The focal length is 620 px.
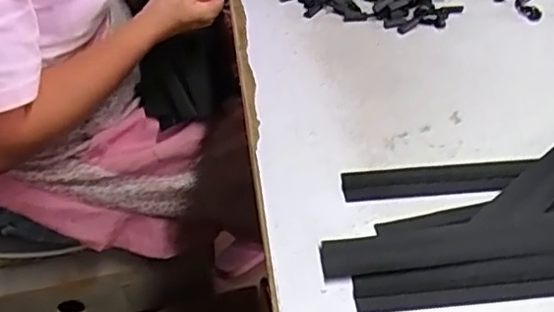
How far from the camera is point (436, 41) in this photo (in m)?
0.60

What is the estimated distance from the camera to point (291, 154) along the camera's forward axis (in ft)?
1.65

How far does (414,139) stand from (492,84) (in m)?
0.10

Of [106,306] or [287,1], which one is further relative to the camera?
[106,306]

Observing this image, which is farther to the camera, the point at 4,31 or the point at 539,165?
the point at 4,31

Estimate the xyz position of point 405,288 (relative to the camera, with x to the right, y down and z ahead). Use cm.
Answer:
(8.1, 8.4, 39.7)

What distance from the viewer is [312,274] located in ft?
1.34

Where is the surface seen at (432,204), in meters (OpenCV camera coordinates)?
(0.112, 0.034, 0.448)

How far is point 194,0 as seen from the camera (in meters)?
0.69

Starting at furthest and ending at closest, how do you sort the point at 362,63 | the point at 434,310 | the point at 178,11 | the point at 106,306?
1. the point at 106,306
2. the point at 178,11
3. the point at 362,63
4. the point at 434,310

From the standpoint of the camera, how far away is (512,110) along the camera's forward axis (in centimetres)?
51.0

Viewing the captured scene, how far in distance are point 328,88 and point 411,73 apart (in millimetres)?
77

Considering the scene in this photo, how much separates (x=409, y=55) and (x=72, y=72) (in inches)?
13.34

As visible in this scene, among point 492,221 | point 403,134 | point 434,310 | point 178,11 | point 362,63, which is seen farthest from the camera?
point 178,11

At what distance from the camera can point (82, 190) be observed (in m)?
0.71

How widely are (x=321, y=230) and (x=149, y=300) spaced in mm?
469

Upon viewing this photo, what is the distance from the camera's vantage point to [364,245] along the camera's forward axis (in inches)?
16.57

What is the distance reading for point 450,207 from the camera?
446mm

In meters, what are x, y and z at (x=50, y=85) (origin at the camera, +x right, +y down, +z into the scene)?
(-0.229, -0.072, 0.631)

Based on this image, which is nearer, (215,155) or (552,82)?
(552,82)

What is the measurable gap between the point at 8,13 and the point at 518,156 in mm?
440

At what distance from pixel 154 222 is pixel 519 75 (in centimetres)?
44.5

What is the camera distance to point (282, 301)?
0.40m
